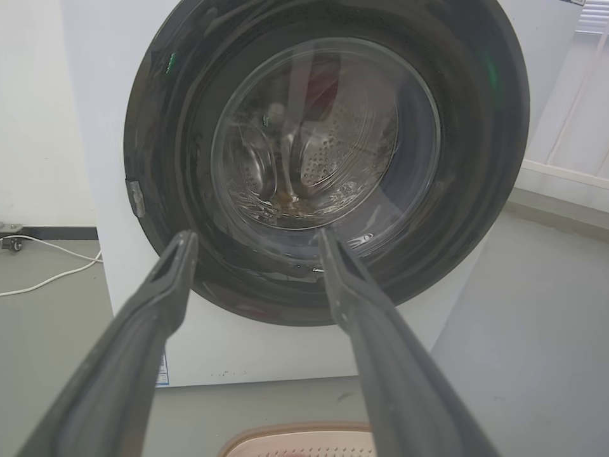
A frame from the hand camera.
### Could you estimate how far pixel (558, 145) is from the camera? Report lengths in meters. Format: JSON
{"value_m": 1.445}

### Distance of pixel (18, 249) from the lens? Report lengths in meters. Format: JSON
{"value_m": 0.933}

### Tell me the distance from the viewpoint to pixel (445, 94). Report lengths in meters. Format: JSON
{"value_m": 0.381}

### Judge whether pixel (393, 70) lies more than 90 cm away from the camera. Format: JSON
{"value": false}

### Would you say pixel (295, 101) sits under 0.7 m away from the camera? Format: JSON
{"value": true}

